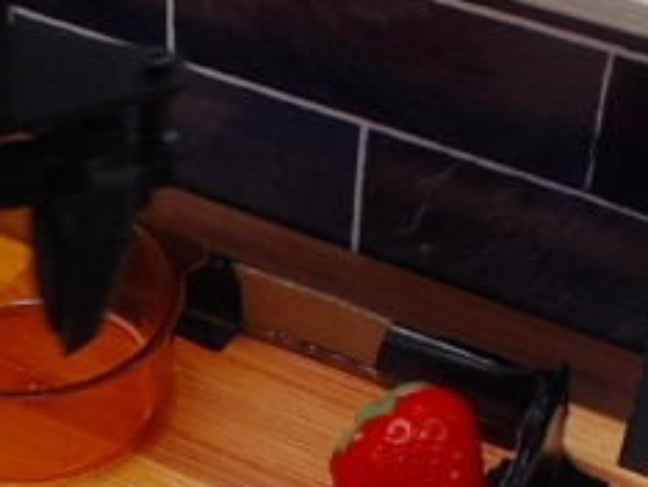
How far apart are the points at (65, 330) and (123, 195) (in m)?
0.041
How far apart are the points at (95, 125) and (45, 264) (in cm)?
4.8
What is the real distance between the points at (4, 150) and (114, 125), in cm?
2.4
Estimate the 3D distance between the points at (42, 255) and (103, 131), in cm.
4.9
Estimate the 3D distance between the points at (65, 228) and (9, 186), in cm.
1.4
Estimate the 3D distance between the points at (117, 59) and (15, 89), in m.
0.023
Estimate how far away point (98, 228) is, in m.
0.348
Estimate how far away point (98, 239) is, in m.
0.351
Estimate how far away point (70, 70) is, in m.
0.336
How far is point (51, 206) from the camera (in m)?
0.367
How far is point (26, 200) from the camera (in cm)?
35.0
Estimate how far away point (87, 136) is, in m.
0.340
